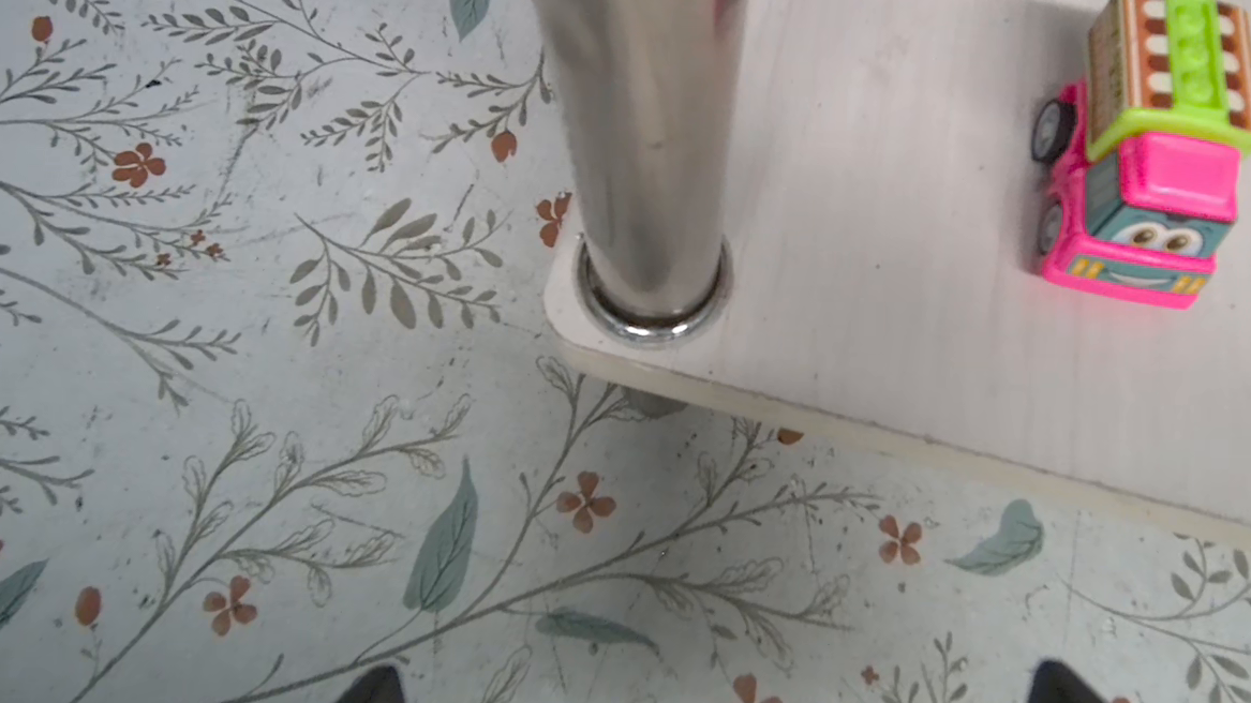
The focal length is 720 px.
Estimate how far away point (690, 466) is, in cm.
19.5
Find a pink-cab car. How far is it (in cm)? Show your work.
Pixel: (1146, 135)
Edges: (1040, 110), (1238, 174)
Span in the image = sqrt((1238 - 1040)^2 + (174 - 110)^2) = 208 px
Physical span ≈ 4.0 cm
Distance from the camera = focal length * physical span / span in the image = 720 * 4.0 / 208 = 13.8 cm
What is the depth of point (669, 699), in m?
0.174
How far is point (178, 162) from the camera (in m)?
0.219
